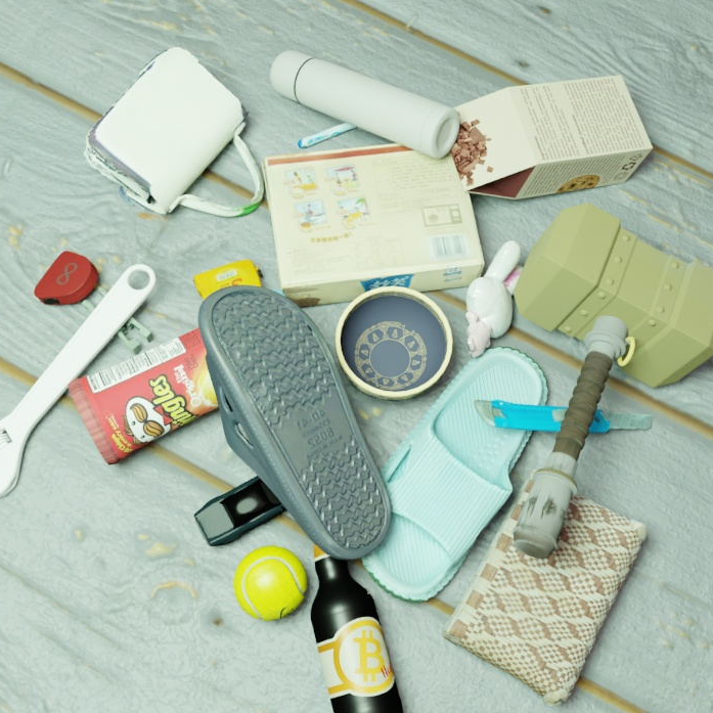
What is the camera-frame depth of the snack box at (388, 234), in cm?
97.5
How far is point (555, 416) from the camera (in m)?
0.904
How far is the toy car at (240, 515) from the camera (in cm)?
87.8
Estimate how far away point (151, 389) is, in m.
0.847
